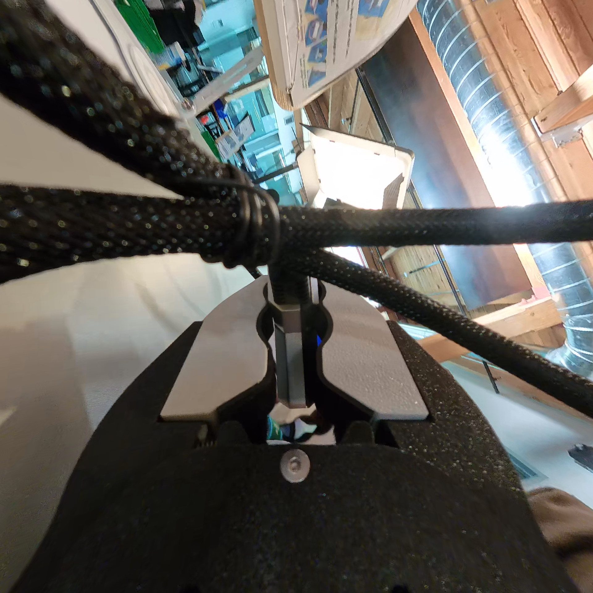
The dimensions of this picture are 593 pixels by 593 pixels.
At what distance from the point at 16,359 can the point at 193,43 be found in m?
4.273

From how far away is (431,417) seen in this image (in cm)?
6.2

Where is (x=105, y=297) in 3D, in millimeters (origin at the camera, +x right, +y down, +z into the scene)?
(-87, 0, 113)

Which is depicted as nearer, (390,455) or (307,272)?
(390,455)

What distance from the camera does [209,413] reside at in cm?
6.3

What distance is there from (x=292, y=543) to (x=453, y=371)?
5.098m

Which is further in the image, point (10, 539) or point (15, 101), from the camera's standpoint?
point (10, 539)

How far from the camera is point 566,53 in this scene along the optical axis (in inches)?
67.83

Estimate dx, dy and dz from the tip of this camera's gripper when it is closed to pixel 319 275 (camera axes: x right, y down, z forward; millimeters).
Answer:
(7, 4, -71)

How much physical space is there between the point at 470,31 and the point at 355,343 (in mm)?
2469

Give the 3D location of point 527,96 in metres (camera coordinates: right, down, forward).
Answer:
(1.731, -1.504, 1.868)

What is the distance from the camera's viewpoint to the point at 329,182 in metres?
0.747

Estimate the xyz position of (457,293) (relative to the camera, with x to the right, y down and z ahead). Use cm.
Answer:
(226.0, -3.7, 348.4)

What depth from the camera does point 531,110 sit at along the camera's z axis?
6.087 ft

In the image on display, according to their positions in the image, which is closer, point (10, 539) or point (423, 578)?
point (423, 578)

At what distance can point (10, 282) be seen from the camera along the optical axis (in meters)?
0.080

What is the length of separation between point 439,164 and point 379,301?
2.683 meters

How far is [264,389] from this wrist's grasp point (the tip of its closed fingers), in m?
0.083

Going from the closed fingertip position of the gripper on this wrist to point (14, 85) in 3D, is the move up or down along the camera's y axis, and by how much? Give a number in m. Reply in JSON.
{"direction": "up", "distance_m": 0.019}

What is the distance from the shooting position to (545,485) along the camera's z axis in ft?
6.106

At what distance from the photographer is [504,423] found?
263.1 centimetres

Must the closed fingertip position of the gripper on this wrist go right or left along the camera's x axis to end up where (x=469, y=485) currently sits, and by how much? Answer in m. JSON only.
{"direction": "right", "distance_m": 0.035}

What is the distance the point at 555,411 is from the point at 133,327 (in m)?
3.800

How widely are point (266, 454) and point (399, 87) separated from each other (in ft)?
10.577

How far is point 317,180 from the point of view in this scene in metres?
0.766
